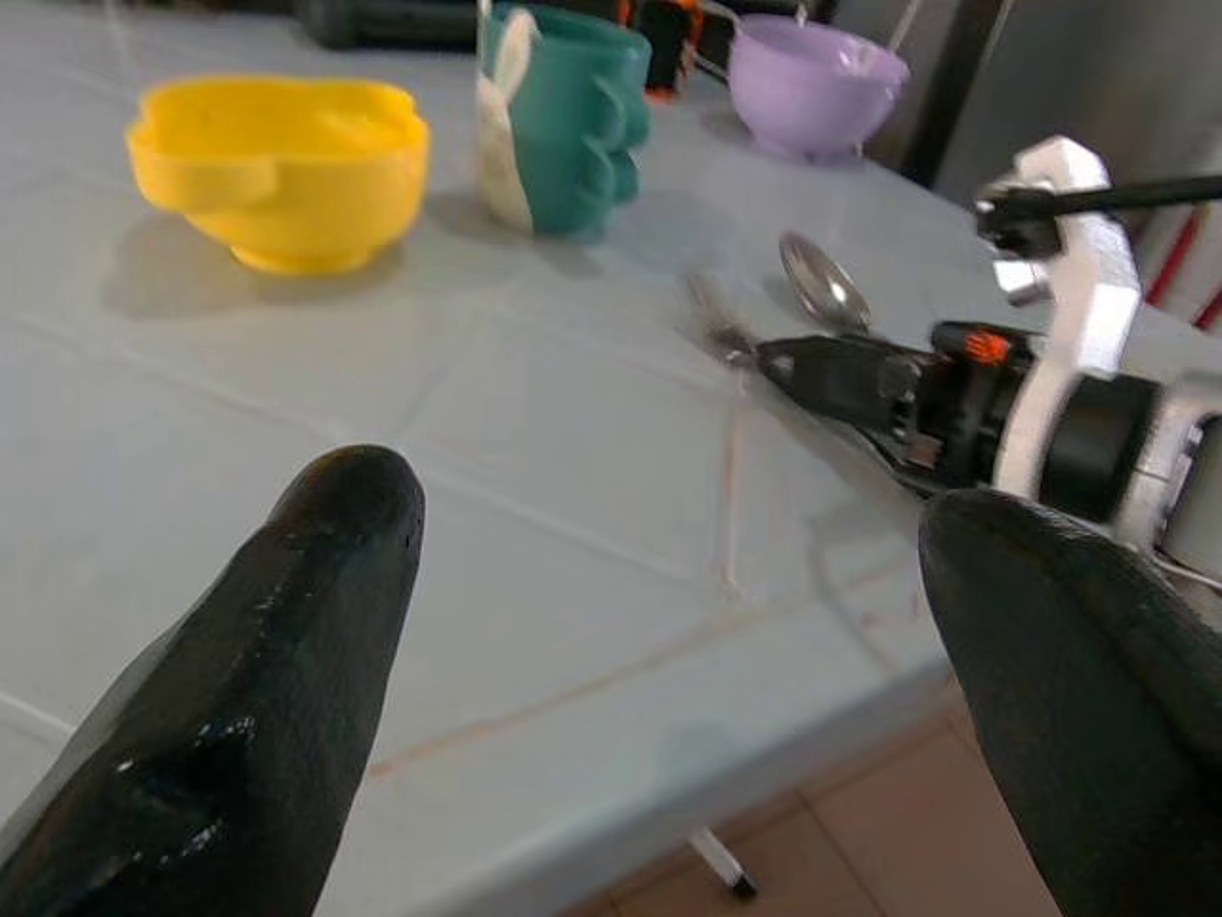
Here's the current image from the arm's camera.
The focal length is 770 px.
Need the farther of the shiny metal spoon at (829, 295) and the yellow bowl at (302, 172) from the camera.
shiny metal spoon
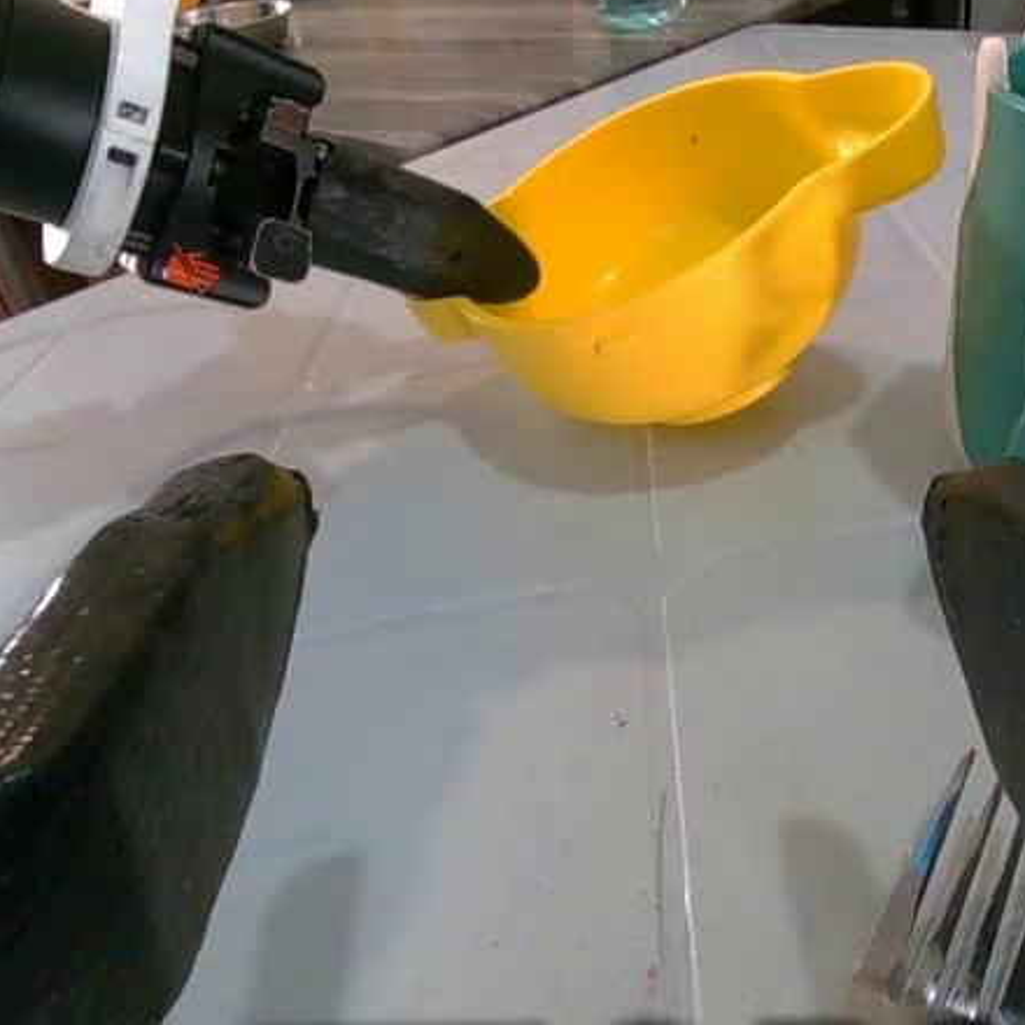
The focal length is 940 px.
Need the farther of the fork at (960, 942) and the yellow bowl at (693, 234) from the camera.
yellow bowl
